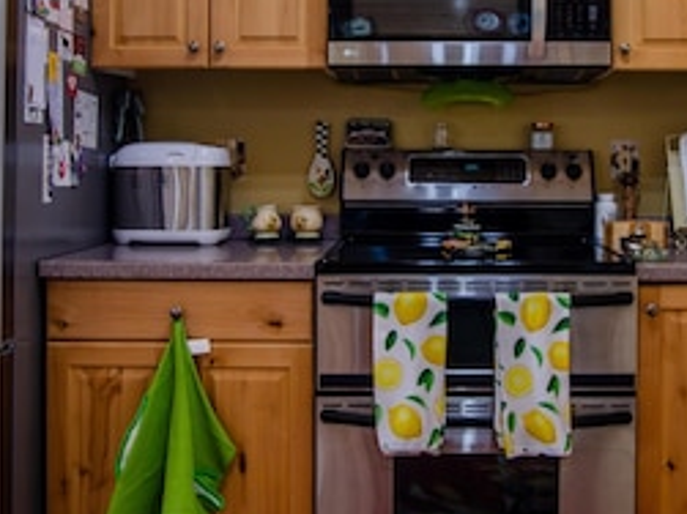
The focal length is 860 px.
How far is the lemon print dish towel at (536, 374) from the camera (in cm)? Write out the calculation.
Edges: (532, 291), (532, 457)
True span ≈ 38.7 cm
Apparent span = 457 − 291 = 166 px
Depth = focal length × true span / apparent span = 860 × 38.7 / 166 = 200.5 cm
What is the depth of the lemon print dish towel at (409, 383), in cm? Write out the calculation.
Edges: (409, 290), (409, 455)
True span ≈ 38.5 cm
Apparent span = 455 − 290 = 165 px
Depth = focal length × true span / apparent span = 860 × 38.5 / 165 = 200.7 cm
